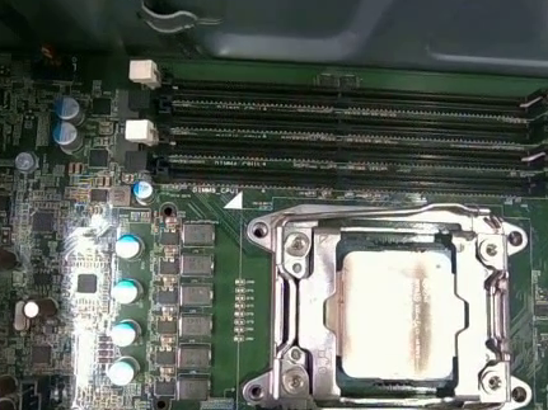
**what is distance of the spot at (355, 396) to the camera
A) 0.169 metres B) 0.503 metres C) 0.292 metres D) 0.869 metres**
A)

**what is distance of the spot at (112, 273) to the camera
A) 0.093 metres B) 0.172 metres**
B)

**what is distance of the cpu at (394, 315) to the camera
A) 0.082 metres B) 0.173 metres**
B)

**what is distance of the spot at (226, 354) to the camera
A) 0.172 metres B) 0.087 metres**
A)

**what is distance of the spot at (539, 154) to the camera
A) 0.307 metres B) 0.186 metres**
B)

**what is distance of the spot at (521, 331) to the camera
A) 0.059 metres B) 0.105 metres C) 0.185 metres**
C)

